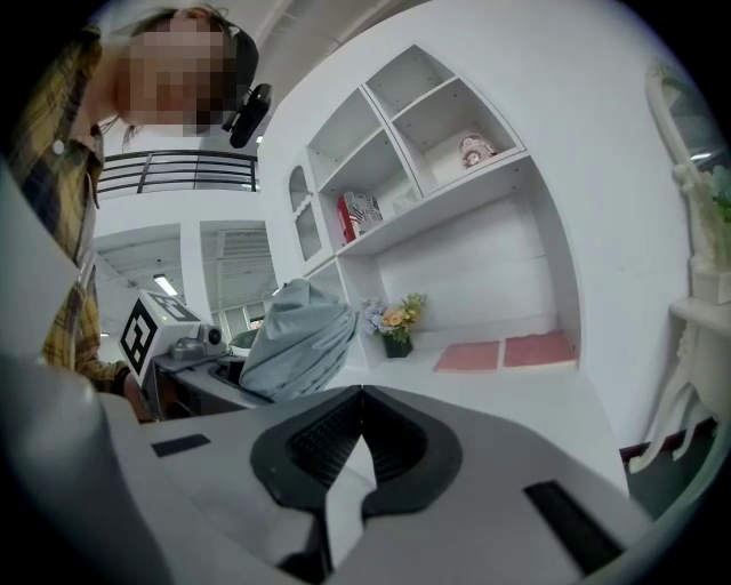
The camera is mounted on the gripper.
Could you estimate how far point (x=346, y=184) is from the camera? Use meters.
0.683

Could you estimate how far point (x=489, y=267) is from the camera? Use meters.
0.525

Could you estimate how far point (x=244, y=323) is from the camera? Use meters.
4.331

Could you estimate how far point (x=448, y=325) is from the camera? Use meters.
0.661

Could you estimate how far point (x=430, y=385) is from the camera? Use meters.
0.447

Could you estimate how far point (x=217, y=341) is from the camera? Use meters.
0.154

